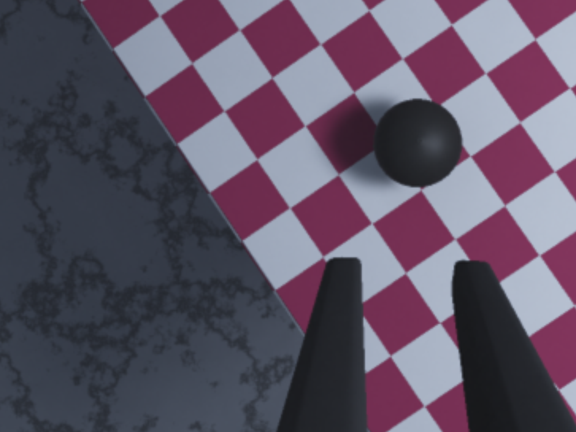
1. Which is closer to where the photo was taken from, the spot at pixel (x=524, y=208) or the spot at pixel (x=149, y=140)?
spot at pixel (x=524, y=208)
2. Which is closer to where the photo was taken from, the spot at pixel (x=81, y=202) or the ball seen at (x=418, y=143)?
ball seen at (x=418, y=143)
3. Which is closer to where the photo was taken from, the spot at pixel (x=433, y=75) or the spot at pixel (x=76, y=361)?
spot at pixel (x=433, y=75)
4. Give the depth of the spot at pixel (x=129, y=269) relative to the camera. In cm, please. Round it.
112
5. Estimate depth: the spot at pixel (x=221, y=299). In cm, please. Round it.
110
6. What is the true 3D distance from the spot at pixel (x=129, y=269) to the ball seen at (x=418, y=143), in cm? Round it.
82
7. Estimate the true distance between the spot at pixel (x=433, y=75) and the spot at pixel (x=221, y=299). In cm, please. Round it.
75
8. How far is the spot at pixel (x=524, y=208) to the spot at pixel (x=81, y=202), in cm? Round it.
83
